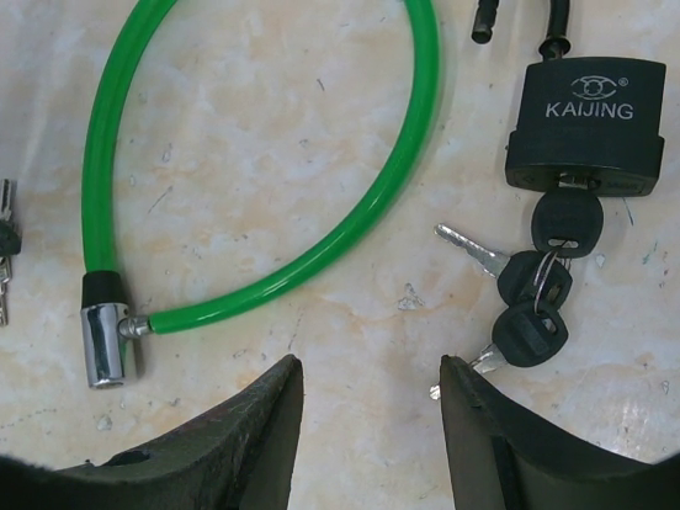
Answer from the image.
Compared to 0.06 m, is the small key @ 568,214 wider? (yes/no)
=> no
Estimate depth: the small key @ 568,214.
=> 188 mm from the camera.
